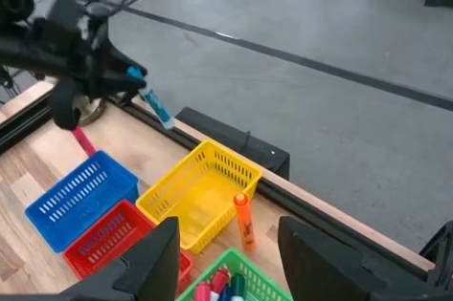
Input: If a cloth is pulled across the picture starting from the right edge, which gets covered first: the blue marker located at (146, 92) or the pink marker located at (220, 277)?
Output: the pink marker
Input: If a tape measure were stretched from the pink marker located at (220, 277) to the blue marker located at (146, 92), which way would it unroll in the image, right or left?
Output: left
